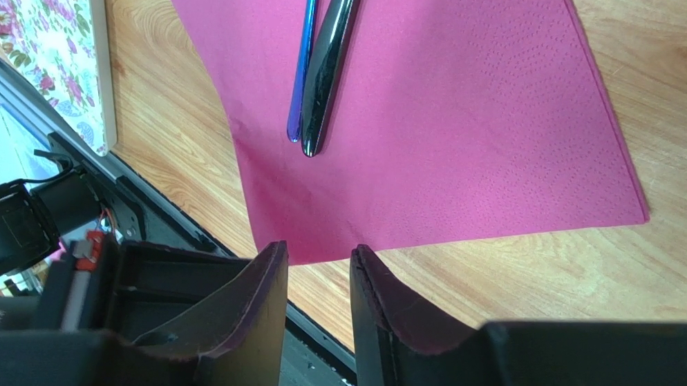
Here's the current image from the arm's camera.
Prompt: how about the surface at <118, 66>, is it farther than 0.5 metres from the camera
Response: No

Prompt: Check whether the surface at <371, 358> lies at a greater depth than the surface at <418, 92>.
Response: No

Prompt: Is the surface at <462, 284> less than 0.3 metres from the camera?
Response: Yes

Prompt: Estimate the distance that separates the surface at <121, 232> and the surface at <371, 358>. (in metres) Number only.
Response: 0.516

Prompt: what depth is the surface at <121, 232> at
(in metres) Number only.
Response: 0.521

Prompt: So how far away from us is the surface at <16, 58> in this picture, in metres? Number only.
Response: 0.483

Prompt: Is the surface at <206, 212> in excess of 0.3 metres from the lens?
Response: Yes

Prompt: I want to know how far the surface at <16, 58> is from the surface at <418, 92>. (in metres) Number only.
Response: 0.508

